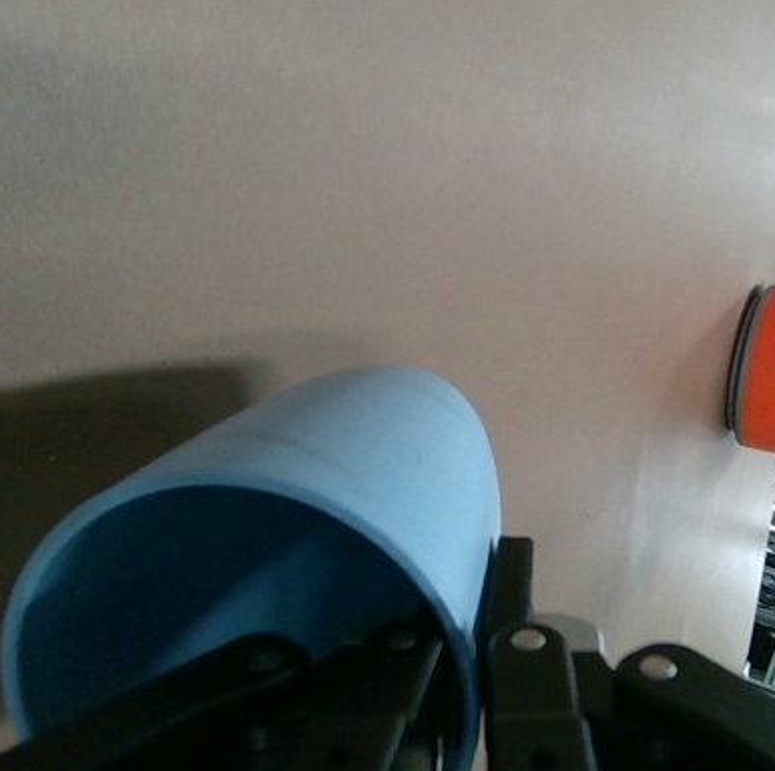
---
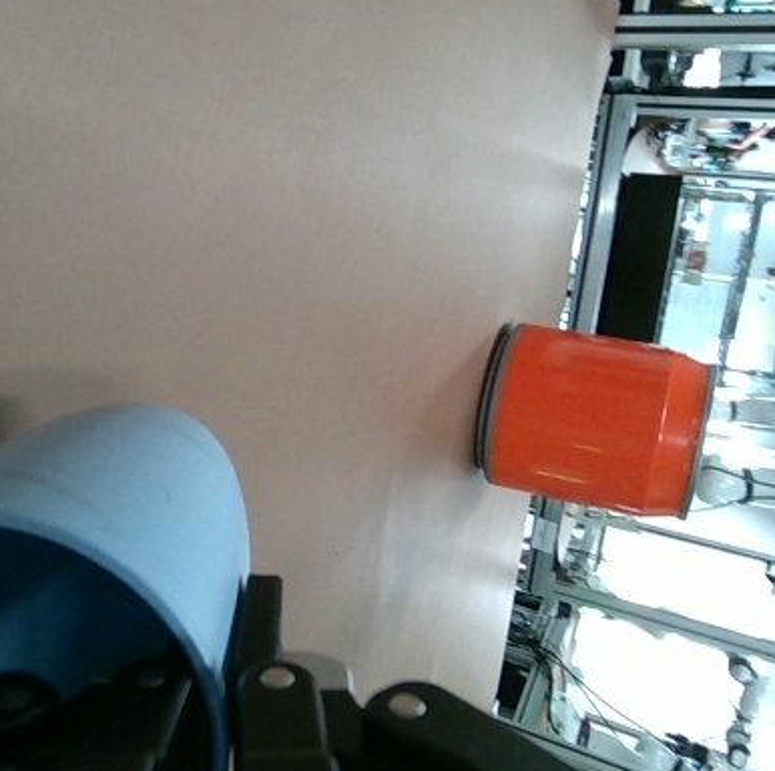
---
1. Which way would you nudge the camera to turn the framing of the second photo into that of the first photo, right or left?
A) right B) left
B
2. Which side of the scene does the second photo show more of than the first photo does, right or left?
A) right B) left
A
